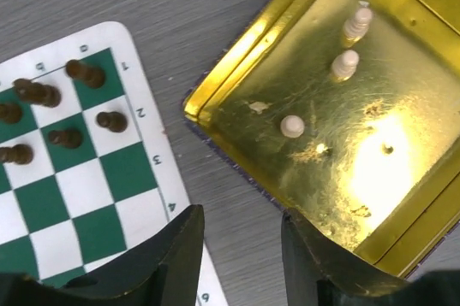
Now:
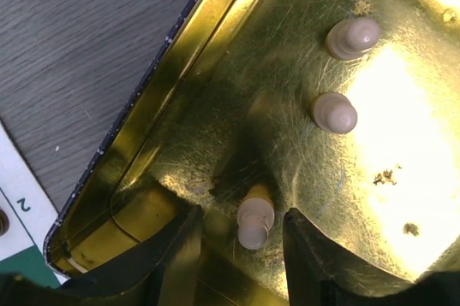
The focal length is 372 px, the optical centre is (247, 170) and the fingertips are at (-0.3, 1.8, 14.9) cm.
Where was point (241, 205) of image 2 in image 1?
[284, 118]
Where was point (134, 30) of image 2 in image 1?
[231, 13]
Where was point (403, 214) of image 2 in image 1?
[382, 137]
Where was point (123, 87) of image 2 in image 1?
[220, 44]
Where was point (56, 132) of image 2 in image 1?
[172, 68]
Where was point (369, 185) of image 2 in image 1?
[362, 116]
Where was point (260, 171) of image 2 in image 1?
[297, 100]
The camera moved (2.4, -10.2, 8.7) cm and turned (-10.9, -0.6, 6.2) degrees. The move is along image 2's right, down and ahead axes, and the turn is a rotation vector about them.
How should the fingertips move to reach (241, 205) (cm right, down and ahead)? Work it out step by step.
Match in image 1: (284, 118)
Lens distortion: small
Corrected for the turn = (284, 118) rotated by (10.9, 0.6, -6.2) degrees = (280, 39)
Disparity in y = 39 - 205 = -166 px
Pixels from centre = 39 - 170 = -131 px
Depth = (focal length * move down - pixels from centre * move ahead) / disparity = (372 * (-10.2) - (-131) * 8.7) / (-166) = (-3794.4 - (-1139.7)) / (-166) = -2654.7 / (-166) = 16.0 cm
Right of the camera = (x - centre x) * depth / focal length = (241 - 247) * 16.0 / 372 = -0.3 cm
Down from the camera = (y - centre y) * depth / focal length = (205 - 170) * 16.0 / 372 = 1.5 cm
Offset = (right, down, depth) - fingertips = (-0.3, 1.5, 16.0) - (-0.3, 1.8, 14.9) = (0.0, -0.3, 1.1) cm
Would the fingertips close on that exact spot? maybe
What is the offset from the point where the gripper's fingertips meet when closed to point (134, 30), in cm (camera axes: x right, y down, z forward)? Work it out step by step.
Match in image 1: (231, 13)
Lens distortion: small
Corrected for the turn = (231, 13) rotated by (10.9, 0.6, -6.2) degrees = (211, -76)
Disparity in y = -76 - 30 = -106 px
Pixels from centre = -76 - 170 = -246 px
Depth = (focal length * move down - pixels from centre * move ahead) / disparity = (372 * (-10.2) - (-246) * 8.7) / (-106) = (-3794.4 - (-2140.2)) / (-106) = -1654.2 / (-106) = 15.6 cm
Right of the camera = (x - centre x) * depth / focal length = (134 - 247) * 15.6 / 372 = -4.7 cm
Down from the camera = (y - centre y) * depth / focal length = (30 - 170) * 15.6 / 372 = -5.9 cm
Offset = (right, down, depth) - fingertips = (-4.7, -5.9, 15.6) - (-0.3, 1.8, 14.9) = (-4.4, -7.7, 0.7) cm
Would the fingertips close on that exact spot? no
